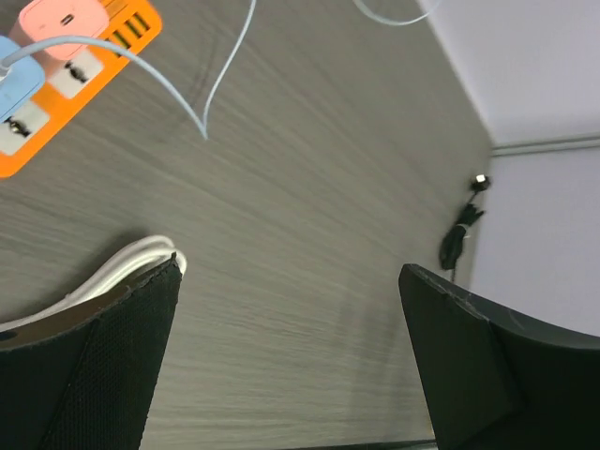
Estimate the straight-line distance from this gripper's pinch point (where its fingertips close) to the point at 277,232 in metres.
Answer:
0.245

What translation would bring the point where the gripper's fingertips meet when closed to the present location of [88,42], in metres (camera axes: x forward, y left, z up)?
(0.037, 0.105, 0.113)

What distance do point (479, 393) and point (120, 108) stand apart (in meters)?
0.289

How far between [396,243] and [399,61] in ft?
0.912

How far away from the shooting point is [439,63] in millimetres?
656

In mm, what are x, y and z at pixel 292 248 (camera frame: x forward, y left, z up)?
(409, 10, -24)

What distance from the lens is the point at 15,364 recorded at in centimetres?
6.2

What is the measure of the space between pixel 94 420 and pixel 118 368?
0.046 ft

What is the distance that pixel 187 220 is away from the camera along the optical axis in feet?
1.042

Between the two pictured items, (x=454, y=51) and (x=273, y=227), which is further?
(x=454, y=51)

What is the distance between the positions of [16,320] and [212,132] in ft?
0.666

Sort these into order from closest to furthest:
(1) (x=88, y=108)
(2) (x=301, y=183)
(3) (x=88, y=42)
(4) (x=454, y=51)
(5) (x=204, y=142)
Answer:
(3) (x=88, y=42), (1) (x=88, y=108), (5) (x=204, y=142), (2) (x=301, y=183), (4) (x=454, y=51)

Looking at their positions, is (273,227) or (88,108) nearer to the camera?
(88,108)

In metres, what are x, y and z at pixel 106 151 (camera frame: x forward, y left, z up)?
(0.268, 0.143, 0.056)

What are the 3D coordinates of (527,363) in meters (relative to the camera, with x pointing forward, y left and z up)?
(0.071, -0.044, -0.027)

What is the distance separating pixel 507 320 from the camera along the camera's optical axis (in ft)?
0.290

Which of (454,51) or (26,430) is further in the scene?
(454,51)

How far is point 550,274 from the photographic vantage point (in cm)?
78.3

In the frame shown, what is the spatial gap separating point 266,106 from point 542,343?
348 mm

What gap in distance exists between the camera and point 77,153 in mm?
255

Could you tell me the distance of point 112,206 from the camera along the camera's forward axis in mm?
273

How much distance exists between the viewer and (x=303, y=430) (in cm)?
43.3

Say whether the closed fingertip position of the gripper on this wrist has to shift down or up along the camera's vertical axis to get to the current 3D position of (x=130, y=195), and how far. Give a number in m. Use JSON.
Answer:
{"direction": "up", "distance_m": 0.043}

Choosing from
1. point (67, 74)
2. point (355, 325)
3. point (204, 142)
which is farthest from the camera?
point (355, 325)

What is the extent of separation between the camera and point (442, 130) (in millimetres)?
676

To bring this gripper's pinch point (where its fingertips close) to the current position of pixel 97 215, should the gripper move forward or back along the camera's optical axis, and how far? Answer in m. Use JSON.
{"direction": "forward", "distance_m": 0.117}

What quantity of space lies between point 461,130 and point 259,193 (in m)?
0.542
